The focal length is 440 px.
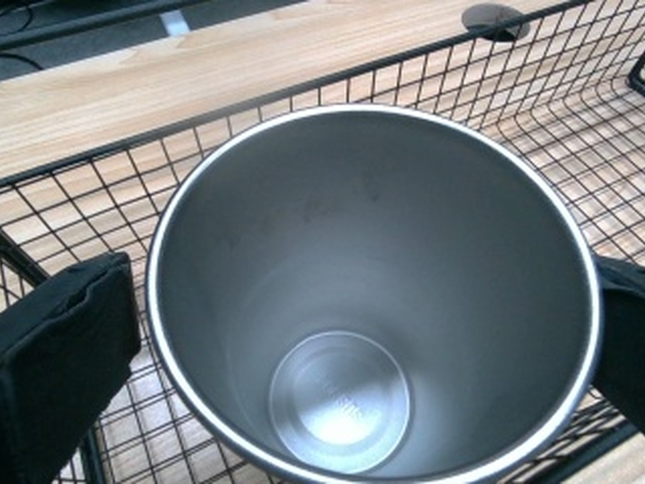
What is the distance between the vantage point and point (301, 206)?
0.387 ft

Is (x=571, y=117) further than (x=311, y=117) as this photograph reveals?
Yes

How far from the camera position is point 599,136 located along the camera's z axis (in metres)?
0.26

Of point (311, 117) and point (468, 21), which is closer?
point (311, 117)

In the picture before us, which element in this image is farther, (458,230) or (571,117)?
(571,117)

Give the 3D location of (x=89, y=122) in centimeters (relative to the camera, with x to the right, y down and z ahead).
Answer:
(-14.2, -7.3, 26.1)

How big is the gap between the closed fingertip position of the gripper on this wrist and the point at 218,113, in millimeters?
87

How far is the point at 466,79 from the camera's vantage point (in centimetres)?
28.9

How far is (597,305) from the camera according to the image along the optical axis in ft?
0.24

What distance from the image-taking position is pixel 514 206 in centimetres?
10.0

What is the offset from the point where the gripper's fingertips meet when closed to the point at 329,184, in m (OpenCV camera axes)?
(-0.004, -0.023, 0.002)

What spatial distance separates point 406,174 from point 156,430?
0.459ft

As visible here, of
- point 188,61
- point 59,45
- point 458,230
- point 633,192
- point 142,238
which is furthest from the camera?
point 59,45

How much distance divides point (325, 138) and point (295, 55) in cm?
22.1

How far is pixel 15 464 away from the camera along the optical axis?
55 mm

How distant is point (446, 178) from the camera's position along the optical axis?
0.356 feet

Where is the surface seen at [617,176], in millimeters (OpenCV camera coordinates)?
(163, -36, 247)

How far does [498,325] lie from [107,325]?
0.09 m

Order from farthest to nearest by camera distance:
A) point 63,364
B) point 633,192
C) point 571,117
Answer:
1. point 571,117
2. point 633,192
3. point 63,364

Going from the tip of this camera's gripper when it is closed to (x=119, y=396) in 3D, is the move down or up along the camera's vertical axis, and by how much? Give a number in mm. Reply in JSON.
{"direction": "down", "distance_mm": 56}

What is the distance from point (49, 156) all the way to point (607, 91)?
13.66 inches

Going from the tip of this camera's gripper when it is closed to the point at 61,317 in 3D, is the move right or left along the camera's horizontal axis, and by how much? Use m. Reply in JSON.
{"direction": "left", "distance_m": 0.044}

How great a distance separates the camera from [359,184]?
0.382 ft

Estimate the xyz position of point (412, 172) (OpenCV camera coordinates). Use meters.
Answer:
(0.023, -0.018, 0.111)

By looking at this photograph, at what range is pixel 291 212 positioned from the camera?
0.387ft

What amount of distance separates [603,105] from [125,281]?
0.30 m

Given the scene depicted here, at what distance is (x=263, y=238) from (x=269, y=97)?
0.241ft
